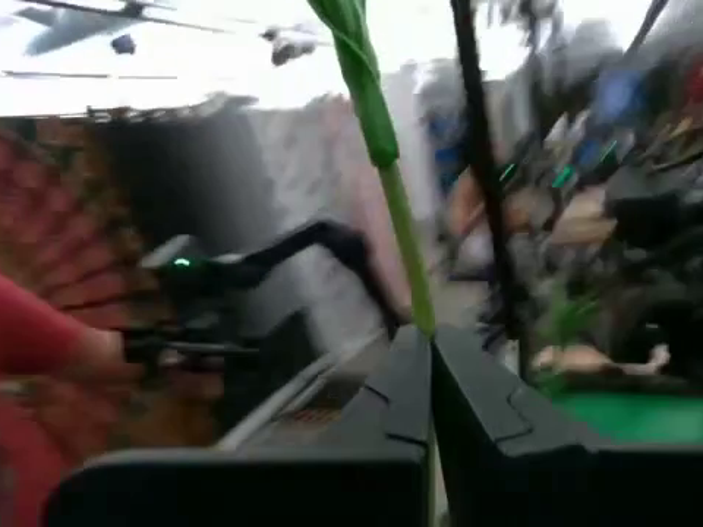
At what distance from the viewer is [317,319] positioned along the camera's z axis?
3636mm

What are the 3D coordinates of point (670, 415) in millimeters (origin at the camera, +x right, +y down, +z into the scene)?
(567, 270, 795)

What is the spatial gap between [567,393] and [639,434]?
0.601ft

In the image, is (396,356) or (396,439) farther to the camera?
(396,356)

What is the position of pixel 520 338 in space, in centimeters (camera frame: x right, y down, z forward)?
(35.3, 15.6, 95.8)

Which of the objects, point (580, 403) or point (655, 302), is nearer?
point (655, 302)

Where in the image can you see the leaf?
[356, 59]

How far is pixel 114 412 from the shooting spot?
2.11 meters

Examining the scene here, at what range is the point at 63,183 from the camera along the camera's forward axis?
6.758ft

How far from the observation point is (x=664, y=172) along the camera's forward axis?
405 mm

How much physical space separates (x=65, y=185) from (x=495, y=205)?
1.89 m

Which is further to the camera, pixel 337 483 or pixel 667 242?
pixel 667 242

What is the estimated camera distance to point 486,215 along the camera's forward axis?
916 millimetres

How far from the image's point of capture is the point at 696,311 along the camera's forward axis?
1.050 ft

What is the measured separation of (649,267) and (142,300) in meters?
2.28

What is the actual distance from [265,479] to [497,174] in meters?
0.92

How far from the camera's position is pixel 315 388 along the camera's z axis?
3.54m

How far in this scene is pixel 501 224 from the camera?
903mm
